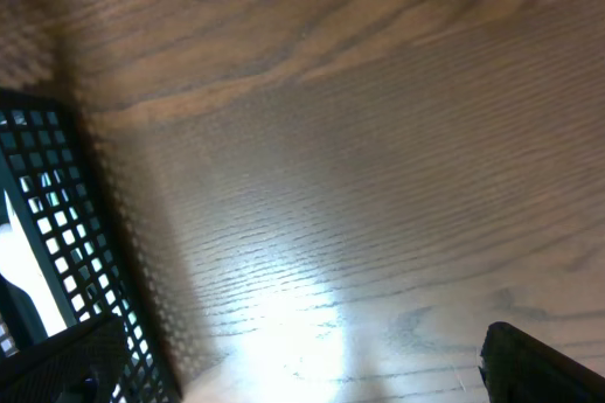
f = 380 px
Compared with the jaws, the black basket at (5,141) is off to the left.
The along-axis distance from the fingertips to the black basket works out to 0.117 m.
In the gripper frame, the vertical correction needed to align with the black basket is 0.022 m up.
